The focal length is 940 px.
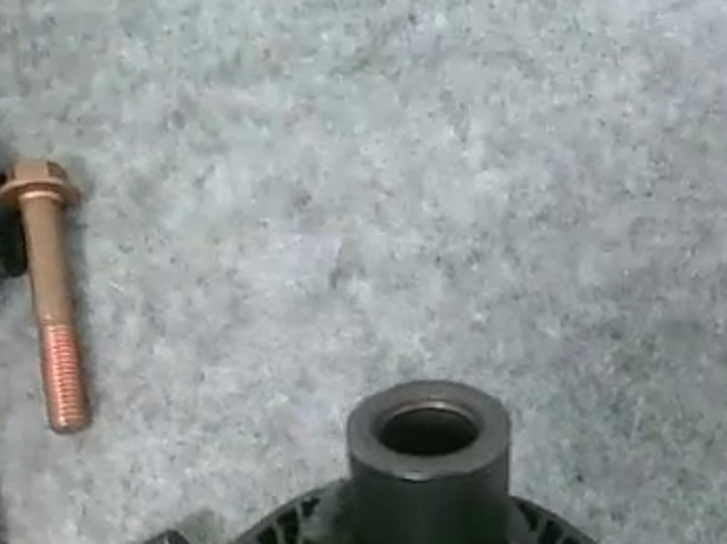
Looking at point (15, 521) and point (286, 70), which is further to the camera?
point (286, 70)

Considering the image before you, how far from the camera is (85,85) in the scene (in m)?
0.30

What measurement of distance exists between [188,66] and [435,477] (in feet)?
0.70

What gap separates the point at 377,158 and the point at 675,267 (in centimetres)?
8.8

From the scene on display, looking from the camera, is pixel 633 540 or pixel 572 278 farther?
pixel 572 278

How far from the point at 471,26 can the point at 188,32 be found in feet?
0.28

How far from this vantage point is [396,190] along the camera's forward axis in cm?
26.5

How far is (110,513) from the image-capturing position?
0.24m

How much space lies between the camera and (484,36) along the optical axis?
28.0 cm

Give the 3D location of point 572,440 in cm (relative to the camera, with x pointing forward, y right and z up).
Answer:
(22.6, 5.1, -4.1)

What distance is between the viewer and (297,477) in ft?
0.77

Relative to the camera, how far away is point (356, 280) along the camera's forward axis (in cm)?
25.5

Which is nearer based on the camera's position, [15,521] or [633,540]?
[633,540]

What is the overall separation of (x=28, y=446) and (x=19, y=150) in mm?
90

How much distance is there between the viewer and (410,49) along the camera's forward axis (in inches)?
11.14

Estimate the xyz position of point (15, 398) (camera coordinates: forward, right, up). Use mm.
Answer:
(260, -90, -34)

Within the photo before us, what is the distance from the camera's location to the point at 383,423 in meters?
0.12

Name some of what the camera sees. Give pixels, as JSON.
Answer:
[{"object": "upright black sleeve", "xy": [425, 454]}]
